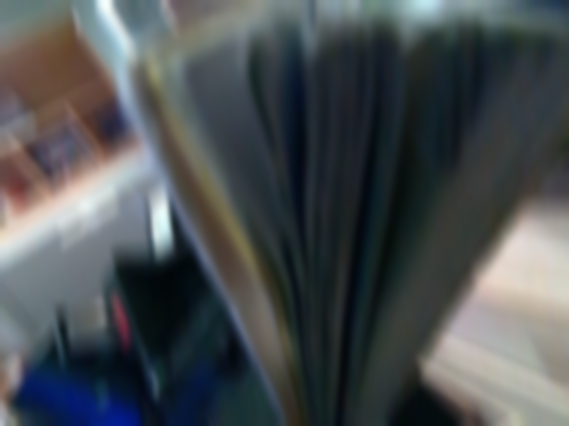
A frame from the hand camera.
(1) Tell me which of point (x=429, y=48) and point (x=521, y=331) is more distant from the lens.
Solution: point (x=521, y=331)
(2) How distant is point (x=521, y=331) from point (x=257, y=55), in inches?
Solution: approx. 19.8in
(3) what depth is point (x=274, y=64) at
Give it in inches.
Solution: approx. 2.7in
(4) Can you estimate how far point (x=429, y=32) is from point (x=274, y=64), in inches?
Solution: approx. 1.3in
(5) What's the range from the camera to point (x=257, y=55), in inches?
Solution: approx. 2.7in
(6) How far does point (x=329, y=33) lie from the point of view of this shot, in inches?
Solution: approx. 2.7in
